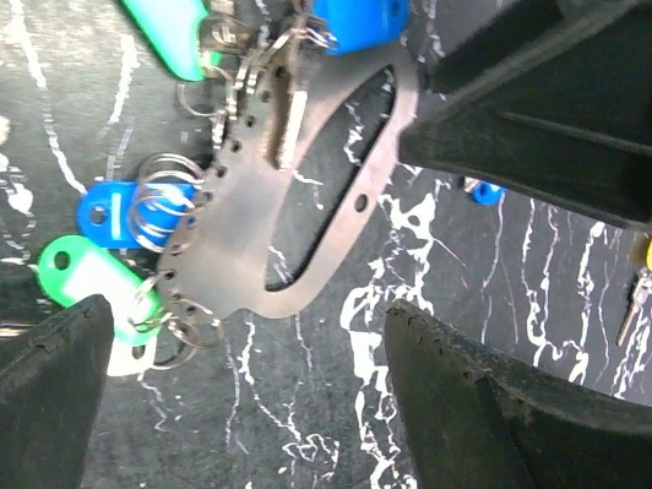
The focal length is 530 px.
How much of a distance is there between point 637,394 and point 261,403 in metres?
0.37

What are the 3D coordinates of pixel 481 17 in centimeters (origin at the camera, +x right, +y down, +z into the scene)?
(6.9, -10.3, 25.0)

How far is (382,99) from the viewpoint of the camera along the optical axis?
22.6cm

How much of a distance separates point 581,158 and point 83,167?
0.498ft

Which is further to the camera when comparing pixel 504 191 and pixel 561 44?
pixel 504 191

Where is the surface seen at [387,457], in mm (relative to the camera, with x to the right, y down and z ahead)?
(32, 113, 287)

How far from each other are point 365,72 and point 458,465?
0.16m

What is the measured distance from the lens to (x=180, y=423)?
0.667ft

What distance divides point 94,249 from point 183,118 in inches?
2.08

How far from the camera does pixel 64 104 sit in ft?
0.49

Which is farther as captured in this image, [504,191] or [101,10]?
[504,191]

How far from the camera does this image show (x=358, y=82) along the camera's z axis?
0.705 feet

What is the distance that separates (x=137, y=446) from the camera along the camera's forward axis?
7.63 inches

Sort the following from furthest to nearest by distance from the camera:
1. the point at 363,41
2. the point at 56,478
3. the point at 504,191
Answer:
the point at 504,191 > the point at 363,41 > the point at 56,478

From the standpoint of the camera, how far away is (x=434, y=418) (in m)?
0.11

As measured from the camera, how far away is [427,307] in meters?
0.28

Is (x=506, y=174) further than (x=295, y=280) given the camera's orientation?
No

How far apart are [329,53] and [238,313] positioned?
0.341ft

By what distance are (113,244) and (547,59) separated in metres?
0.14

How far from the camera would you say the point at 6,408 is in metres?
0.08

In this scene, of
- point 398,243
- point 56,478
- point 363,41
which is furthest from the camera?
point 398,243

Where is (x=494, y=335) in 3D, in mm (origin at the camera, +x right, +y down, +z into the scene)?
(95, 52, 318)

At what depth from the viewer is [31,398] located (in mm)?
89
